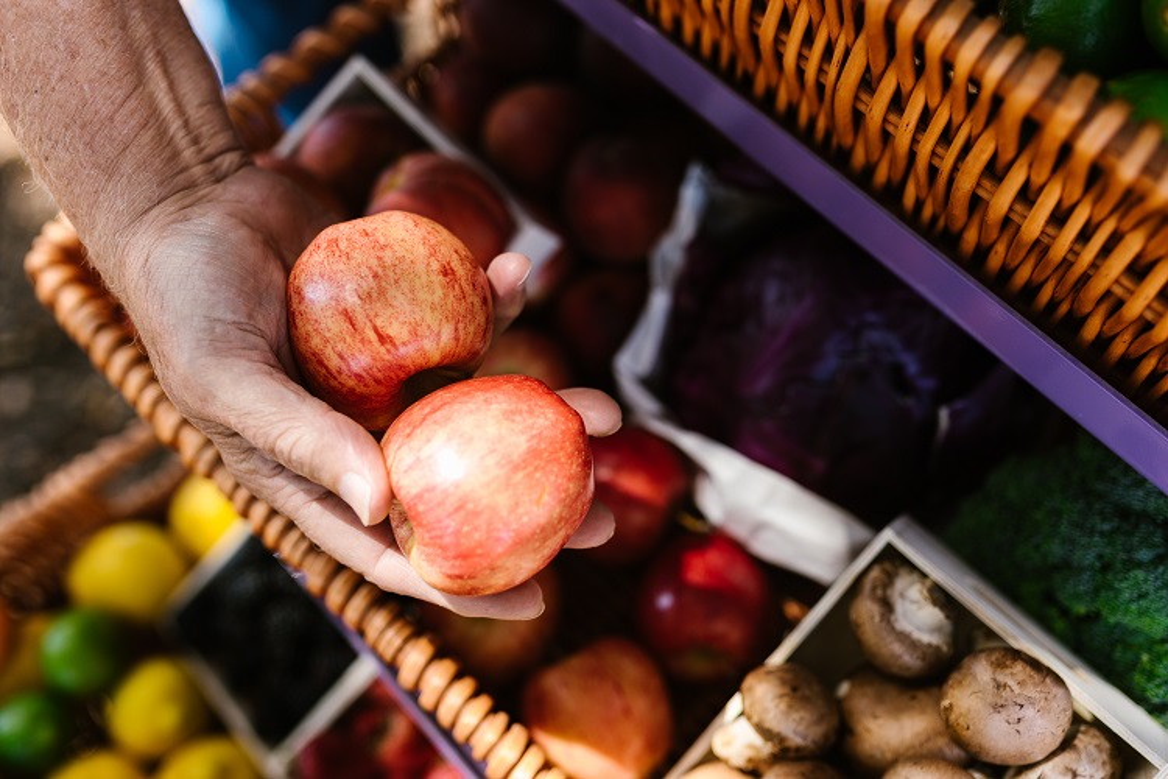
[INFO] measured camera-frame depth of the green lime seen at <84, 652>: 63.4 centimeters.
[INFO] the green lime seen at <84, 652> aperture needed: 5.2 centimeters.
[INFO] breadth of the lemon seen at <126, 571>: 5.7 centimeters.
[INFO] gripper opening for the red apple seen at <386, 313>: 7.4 centimeters.
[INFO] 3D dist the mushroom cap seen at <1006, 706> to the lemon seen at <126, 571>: 48.7 centimeters.
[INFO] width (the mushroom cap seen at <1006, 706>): 4.5 centimeters.
